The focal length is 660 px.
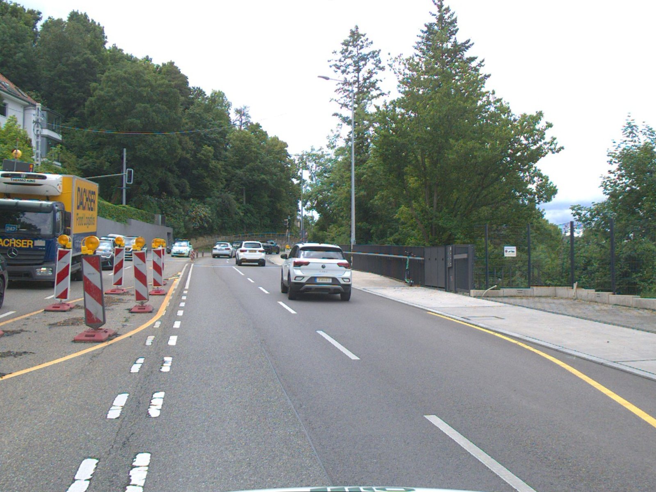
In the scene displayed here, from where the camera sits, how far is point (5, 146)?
111ft

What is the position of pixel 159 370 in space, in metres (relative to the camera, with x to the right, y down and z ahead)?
(-1.99, 1.41, 7.82)

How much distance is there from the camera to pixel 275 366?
8.27 meters

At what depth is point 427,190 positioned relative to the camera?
2675cm

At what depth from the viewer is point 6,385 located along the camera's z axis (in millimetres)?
7020

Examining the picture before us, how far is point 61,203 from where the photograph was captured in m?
21.0

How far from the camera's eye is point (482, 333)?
40.3 ft

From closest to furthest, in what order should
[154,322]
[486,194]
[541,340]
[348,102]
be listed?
[541,340]
[154,322]
[486,194]
[348,102]

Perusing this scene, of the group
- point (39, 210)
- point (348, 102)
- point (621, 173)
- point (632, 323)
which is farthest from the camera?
point (348, 102)

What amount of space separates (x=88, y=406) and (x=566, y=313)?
1190cm

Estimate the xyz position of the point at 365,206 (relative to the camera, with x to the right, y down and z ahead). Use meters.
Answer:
(2.59, -2.54, 45.32)

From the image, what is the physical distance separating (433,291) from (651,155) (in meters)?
8.15

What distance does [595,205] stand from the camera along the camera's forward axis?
70.6 feet

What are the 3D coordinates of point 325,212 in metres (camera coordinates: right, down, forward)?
(-0.24, -3.08, 64.47)

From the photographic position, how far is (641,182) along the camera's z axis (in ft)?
68.9

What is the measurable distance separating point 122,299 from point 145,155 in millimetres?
64031

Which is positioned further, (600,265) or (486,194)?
(486,194)

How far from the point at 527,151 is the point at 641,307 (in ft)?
33.6

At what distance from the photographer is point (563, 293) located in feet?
67.2

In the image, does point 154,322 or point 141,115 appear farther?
point 141,115

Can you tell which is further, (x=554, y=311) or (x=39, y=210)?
(x=39, y=210)

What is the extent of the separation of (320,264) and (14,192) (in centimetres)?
998

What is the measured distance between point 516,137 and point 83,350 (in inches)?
729
